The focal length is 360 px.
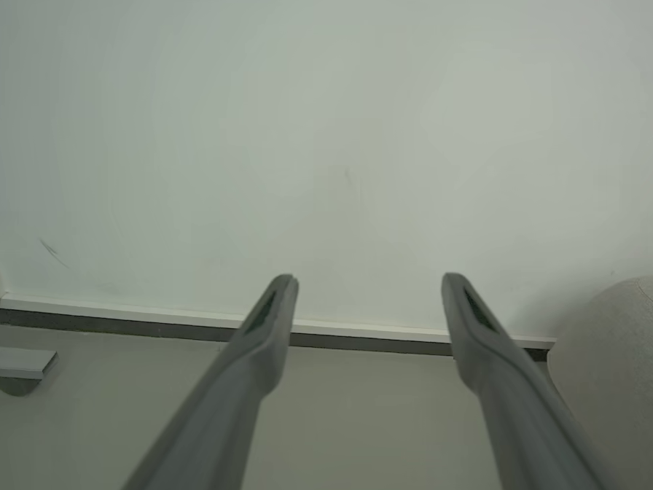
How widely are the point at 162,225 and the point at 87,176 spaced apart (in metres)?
0.120

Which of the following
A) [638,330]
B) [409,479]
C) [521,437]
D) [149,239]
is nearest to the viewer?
[521,437]

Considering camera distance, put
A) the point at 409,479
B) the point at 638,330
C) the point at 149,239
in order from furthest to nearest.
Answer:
1. the point at 149,239
2. the point at 409,479
3. the point at 638,330

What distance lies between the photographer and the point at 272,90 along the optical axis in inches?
19.26

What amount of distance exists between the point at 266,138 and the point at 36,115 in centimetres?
30.8

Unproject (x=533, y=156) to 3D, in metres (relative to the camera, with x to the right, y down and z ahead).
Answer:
(0.322, -0.139, 0.529)

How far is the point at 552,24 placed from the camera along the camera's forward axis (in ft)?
1.444

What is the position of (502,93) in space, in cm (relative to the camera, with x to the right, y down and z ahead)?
(24.9, -21.5, 48.5)

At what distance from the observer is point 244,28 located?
45.5 centimetres

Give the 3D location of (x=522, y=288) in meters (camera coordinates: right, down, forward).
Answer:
(0.385, 0.085, 0.663)

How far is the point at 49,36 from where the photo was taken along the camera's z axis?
0.460 meters

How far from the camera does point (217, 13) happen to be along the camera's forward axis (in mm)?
446

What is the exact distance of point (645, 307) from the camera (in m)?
0.456

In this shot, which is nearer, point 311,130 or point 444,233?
point 311,130

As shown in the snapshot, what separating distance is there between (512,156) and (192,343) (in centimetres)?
66.2

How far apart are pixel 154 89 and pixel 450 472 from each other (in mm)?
713

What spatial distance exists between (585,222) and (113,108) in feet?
2.504

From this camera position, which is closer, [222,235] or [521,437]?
[521,437]

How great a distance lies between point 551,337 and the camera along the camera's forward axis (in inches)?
28.93

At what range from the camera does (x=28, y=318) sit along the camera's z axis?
0.668m

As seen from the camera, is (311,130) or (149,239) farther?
(149,239)

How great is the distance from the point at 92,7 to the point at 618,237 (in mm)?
878

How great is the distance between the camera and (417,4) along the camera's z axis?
1.430 ft
